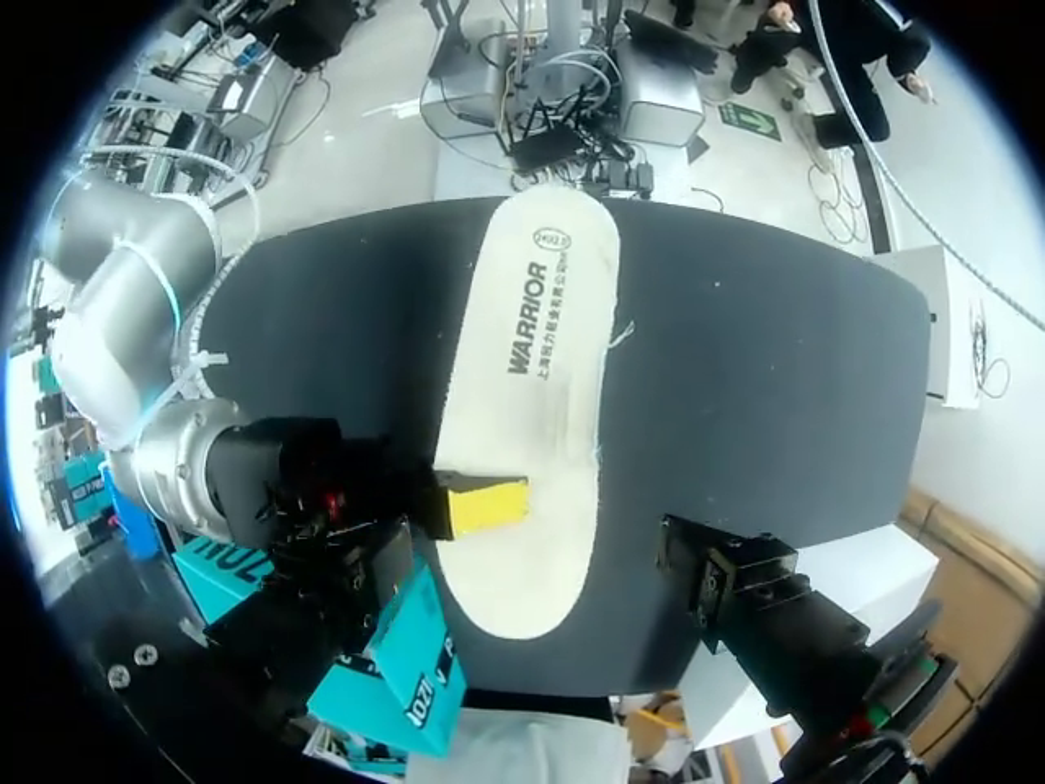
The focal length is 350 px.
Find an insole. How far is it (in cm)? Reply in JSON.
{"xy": [520, 415], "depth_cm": 15.8}
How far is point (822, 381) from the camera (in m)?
0.30
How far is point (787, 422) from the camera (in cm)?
31.0
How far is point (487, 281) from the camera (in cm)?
14.9
